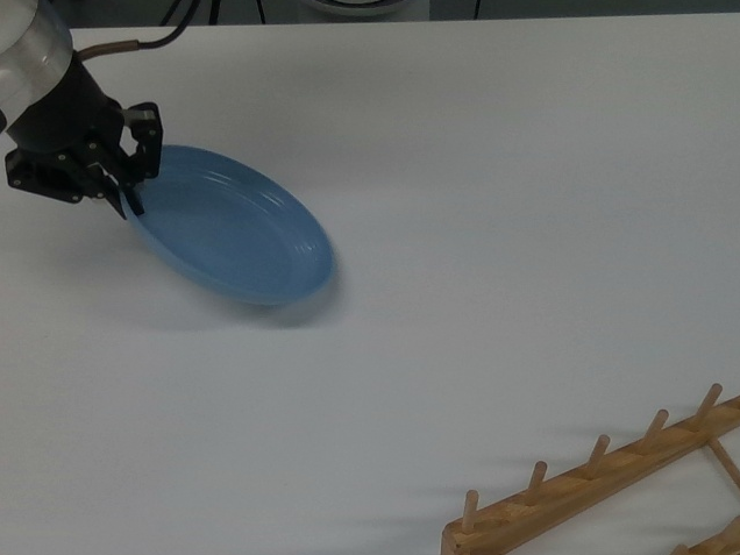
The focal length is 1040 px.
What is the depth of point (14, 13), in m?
0.66
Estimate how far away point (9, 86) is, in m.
0.68
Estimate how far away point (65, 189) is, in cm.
83.3
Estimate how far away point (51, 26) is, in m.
0.69
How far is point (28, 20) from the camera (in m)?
0.67
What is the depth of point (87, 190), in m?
0.84
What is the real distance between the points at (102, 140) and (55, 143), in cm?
5.1
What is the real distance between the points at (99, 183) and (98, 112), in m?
0.09
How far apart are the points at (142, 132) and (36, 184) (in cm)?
9.5
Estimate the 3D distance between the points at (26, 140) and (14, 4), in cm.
11.5
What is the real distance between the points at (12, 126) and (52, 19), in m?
0.09
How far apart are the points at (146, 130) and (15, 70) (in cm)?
13.2
